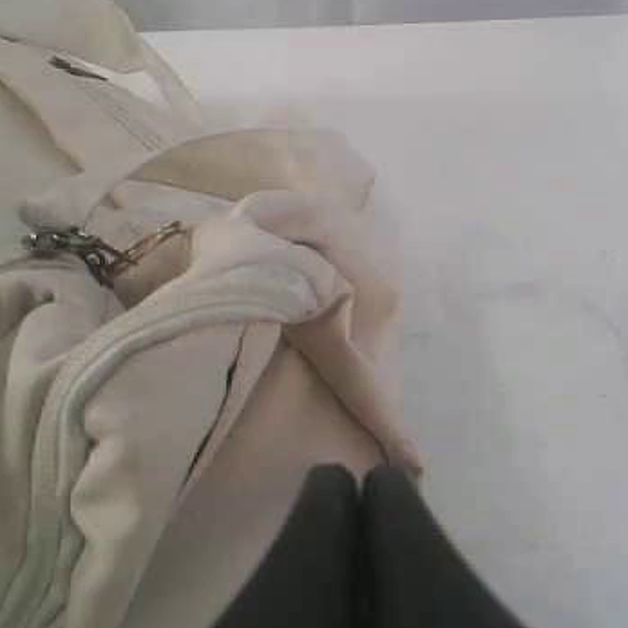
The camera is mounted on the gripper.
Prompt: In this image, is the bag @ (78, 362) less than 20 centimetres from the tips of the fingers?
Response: yep

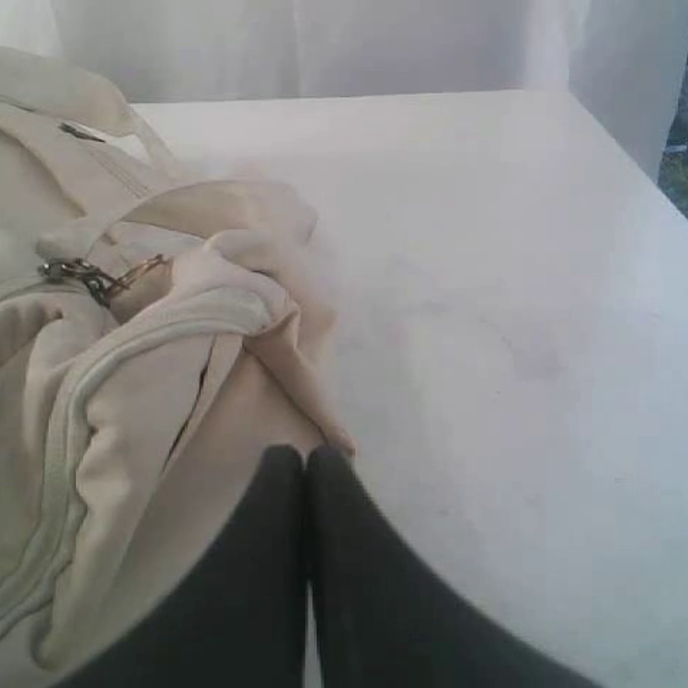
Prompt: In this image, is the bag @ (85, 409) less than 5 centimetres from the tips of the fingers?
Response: nope

